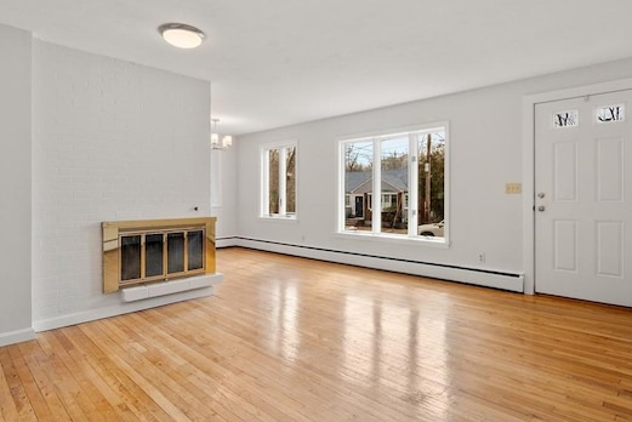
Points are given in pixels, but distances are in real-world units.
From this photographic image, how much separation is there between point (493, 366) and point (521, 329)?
0.94m

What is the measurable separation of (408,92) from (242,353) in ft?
12.9

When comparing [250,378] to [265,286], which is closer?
[250,378]

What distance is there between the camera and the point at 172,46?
357 centimetres

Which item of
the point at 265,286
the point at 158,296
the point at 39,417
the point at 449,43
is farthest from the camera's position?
the point at 265,286

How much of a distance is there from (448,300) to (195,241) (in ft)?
9.81

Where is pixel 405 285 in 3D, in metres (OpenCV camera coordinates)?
(1.19, 0.98, 5.02)

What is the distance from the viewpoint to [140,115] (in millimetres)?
4059

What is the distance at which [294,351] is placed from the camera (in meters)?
2.96

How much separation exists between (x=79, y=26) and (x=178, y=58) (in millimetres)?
945

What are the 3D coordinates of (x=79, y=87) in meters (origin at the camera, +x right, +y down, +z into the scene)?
(-2.29, -1.20, 3.65)

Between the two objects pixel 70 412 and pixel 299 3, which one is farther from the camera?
pixel 299 3

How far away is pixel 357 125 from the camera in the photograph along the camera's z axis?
639cm

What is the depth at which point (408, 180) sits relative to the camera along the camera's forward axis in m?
5.87

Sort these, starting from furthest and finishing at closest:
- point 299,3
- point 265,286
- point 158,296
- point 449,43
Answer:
point 265,286 → point 158,296 → point 449,43 → point 299,3

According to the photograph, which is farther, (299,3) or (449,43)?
(449,43)

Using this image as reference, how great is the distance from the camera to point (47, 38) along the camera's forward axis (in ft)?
11.0

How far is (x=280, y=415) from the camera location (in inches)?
82.8

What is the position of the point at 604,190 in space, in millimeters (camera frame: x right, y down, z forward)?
(3101, -218, 4027)

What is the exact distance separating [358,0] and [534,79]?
290 centimetres

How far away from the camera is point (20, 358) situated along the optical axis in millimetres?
2881

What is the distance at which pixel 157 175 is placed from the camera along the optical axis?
4212mm

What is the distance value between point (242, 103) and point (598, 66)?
4.53m
